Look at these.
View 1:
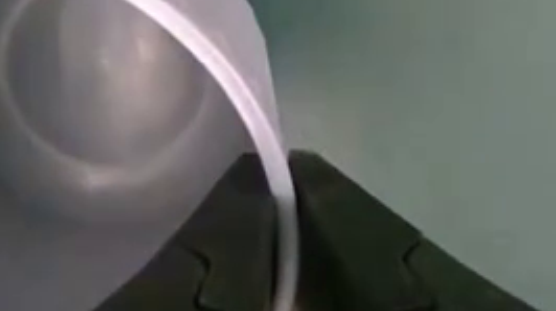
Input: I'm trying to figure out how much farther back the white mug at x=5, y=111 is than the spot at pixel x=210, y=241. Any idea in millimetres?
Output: 62 mm
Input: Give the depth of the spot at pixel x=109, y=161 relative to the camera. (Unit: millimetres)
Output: 146 mm
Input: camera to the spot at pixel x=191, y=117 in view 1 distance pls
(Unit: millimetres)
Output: 144 mm
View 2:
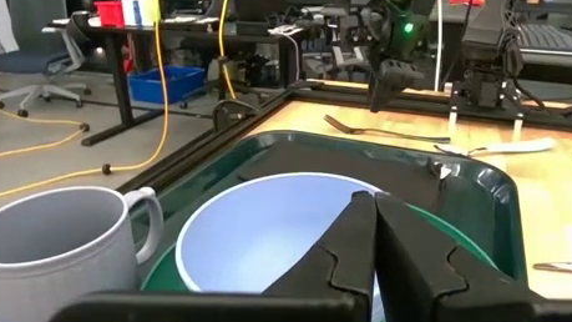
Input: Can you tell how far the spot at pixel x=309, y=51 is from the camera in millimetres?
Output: 2277 mm
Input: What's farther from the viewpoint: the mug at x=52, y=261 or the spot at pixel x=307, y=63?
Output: The spot at pixel x=307, y=63
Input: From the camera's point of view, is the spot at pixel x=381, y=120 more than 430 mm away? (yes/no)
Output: Yes
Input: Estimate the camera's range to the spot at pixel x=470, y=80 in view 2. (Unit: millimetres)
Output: 689 mm
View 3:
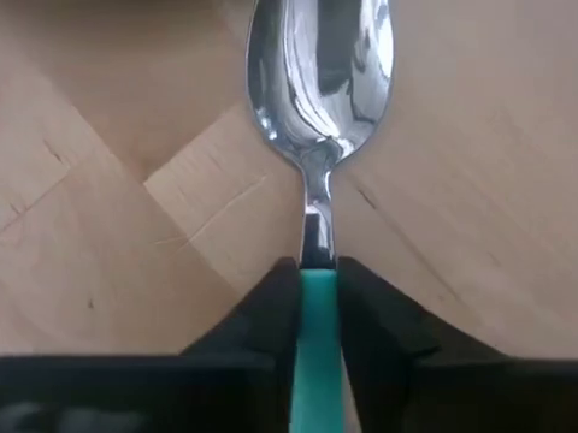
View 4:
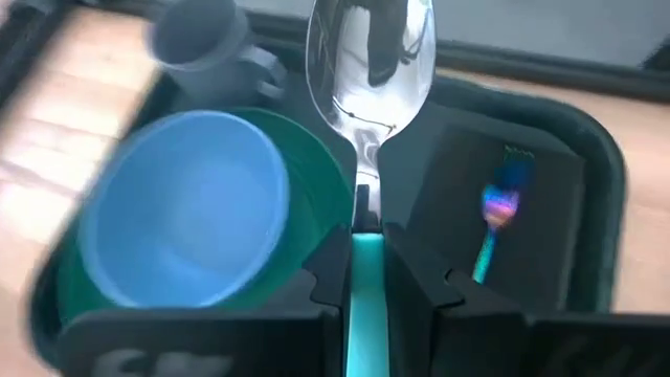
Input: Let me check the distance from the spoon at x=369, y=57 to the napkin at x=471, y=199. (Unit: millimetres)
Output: 224 mm
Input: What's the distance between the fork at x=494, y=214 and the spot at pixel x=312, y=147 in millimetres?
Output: 170 mm
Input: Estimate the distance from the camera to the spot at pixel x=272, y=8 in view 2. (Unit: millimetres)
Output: 2082 mm
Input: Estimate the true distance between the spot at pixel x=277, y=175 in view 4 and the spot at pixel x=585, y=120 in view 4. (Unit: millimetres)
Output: 280 mm
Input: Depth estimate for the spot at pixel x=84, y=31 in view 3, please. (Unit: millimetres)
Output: 107 mm
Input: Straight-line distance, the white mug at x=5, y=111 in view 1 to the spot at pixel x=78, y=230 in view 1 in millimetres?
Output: 30 mm
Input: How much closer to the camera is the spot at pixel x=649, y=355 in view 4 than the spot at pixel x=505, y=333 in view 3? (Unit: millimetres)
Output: 76 mm
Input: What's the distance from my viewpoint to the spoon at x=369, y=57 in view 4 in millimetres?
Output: 114 mm
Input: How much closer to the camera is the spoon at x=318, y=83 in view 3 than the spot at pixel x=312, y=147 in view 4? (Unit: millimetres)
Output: 203 mm
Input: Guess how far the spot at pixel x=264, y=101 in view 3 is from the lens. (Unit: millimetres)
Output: 105 mm
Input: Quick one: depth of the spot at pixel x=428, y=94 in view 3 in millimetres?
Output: 111 mm
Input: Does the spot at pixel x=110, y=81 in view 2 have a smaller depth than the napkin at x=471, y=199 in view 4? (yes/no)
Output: No
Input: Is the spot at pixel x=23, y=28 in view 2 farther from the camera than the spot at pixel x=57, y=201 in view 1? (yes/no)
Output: Yes
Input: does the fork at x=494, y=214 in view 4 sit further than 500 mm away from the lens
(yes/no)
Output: No
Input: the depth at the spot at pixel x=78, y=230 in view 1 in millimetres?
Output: 144 mm
